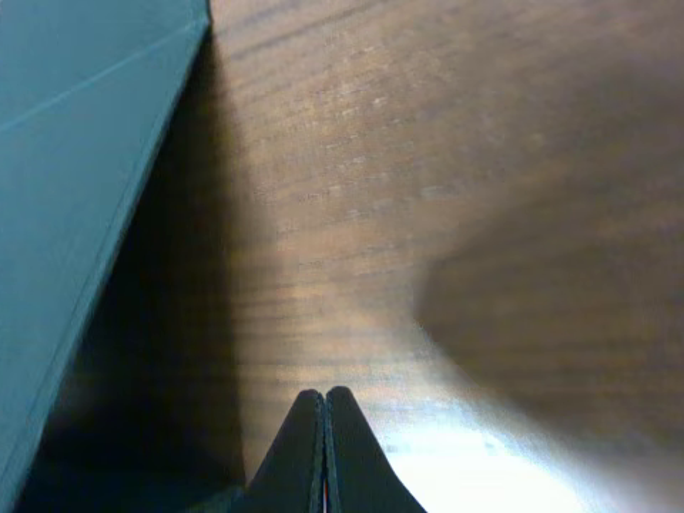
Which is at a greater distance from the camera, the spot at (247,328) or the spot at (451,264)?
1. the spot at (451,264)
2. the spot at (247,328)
2
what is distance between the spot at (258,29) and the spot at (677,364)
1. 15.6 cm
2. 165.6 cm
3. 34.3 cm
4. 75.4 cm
1
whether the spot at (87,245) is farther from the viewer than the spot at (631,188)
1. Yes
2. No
1
